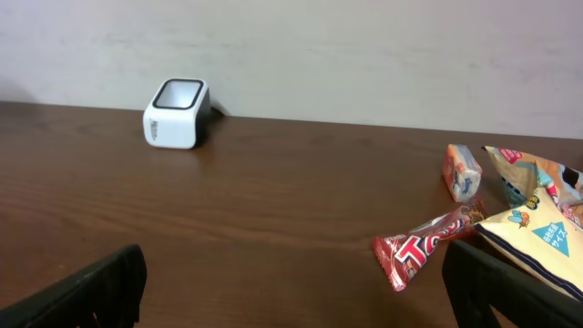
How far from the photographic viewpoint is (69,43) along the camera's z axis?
1.911ft

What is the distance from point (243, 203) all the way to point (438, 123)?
1.479ft

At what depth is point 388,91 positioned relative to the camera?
580 mm

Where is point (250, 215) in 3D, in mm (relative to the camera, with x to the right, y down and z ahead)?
(-47, 64, 357)

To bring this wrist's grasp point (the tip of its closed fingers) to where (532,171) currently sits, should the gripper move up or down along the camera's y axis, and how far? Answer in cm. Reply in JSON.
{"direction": "up", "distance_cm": 2.4}

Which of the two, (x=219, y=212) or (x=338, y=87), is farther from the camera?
(x=338, y=87)

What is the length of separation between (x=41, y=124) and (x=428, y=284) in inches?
27.40

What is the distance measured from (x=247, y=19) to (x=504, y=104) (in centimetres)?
52.0

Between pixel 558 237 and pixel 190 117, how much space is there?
1.533 feet

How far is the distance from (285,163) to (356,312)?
249mm

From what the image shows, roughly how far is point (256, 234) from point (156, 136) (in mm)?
257

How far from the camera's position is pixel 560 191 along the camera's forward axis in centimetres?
34.7

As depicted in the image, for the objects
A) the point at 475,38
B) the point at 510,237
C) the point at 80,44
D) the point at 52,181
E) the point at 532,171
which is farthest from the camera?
the point at 80,44

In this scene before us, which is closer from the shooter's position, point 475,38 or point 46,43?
point 475,38

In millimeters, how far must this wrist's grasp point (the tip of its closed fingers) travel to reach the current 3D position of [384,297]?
212

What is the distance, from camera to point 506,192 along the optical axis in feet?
1.28

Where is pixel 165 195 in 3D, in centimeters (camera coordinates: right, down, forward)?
(-16.1, 4.3, 38.5)

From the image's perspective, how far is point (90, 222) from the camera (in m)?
0.34

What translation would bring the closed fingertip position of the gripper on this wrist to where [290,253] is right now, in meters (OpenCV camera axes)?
(0.001, 0.060, 0.213)

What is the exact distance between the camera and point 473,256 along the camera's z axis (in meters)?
0.08

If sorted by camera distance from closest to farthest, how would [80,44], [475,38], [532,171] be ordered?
[532,171], [475,38], [80,44]

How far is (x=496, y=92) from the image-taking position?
0.56m

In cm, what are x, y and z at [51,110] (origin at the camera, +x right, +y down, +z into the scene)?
(-50.2, -11.0, 61.9)

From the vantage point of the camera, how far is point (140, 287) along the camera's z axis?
0.298 feet

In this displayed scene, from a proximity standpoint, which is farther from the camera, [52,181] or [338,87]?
[338,87]

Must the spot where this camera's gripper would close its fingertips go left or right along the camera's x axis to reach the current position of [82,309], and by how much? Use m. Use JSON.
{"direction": "left", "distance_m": 0.046}

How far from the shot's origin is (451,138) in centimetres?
54.7
